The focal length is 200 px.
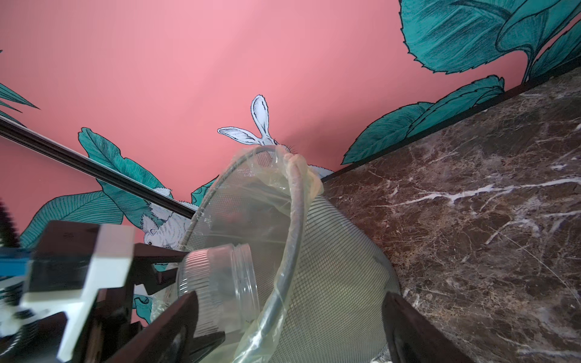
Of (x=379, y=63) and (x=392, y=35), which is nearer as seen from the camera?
(x=392, y=35)

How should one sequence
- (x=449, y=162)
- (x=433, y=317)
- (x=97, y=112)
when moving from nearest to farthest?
(x=433, y=317) < (x=449, y=162) < (x=97, y=112)

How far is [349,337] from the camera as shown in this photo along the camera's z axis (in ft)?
0.802

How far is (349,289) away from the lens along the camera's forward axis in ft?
0.740

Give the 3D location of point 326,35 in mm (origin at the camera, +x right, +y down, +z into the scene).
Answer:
(69, -248, 358)

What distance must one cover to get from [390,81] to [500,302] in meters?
0.367

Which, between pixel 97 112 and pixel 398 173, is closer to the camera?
pixel 398 173

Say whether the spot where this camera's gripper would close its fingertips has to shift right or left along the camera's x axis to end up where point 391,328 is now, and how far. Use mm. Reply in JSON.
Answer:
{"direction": "right", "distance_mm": 44}

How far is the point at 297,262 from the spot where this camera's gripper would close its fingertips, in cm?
6.1

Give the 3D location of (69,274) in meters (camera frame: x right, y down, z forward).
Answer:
(-0.119, 0.045, 0.111)

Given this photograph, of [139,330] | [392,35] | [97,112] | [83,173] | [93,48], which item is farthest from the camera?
[83,173]

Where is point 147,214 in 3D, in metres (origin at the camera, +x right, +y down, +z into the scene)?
(-0.533, 0.100, 0.772)

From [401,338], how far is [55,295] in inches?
6.98

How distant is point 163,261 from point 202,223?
5.32 inches

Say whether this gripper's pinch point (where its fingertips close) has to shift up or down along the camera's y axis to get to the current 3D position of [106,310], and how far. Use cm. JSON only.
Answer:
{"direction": "down", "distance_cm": 4.1}

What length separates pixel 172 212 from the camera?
0.842m

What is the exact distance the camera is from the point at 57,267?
10.6 cm

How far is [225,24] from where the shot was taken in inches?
14.34

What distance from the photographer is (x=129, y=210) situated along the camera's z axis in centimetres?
73.5

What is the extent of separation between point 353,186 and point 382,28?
0.296 m

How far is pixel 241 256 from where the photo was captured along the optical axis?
0.204 m

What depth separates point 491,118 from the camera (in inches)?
14.18

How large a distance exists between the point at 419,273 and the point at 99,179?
3.103 feet

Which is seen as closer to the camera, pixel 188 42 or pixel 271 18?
pixel 271 18

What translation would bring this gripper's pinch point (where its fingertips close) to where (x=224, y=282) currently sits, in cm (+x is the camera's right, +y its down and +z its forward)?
(-6.1, 3.4, 9.6)

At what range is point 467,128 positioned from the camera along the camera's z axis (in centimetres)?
37.9

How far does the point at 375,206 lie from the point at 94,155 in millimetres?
858
